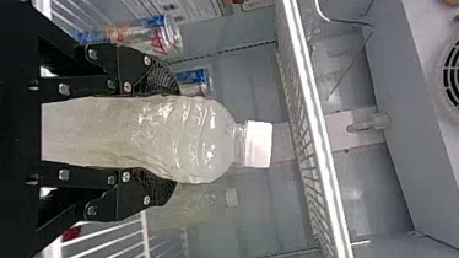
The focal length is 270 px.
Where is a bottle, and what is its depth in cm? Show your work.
Position in the image: (189, 136)
Opposite edges: (154, 173), (158, 94)
Span in the image = √((158 - 154)² + (173 - 94)²) = 79 px
True span ≈ 4.5 cm
Distance = focal length × true span / span in the image = 270 × 4.5 / 79 = 15.4 cm
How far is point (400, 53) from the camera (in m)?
0.457
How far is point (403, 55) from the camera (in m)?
0.450
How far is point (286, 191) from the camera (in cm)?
60.0
